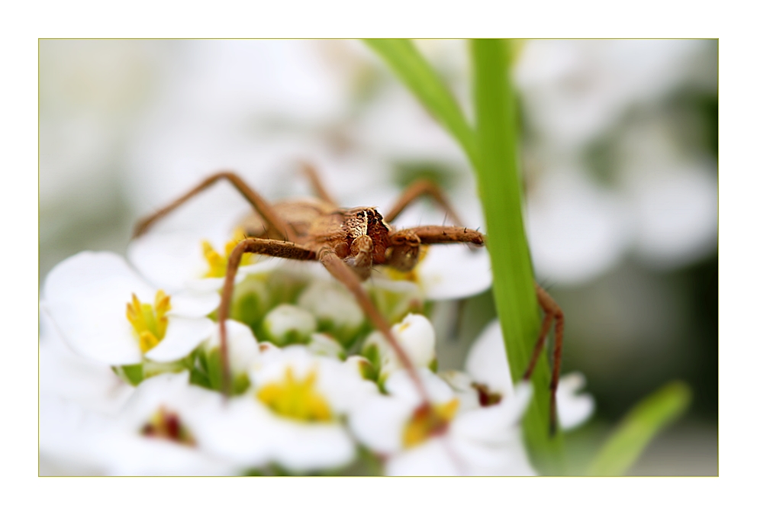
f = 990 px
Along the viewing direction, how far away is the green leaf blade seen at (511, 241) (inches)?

2.7 inches

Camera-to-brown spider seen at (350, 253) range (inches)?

3.2 inches

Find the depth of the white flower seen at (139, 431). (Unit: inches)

2.6 inches

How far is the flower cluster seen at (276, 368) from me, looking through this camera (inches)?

2.6 inches

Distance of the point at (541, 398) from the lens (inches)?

2.8 inches

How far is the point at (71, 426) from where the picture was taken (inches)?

2.6 inches

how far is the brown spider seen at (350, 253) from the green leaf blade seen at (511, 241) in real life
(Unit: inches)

0.6 inches

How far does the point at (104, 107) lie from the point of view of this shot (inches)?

4.1 inches

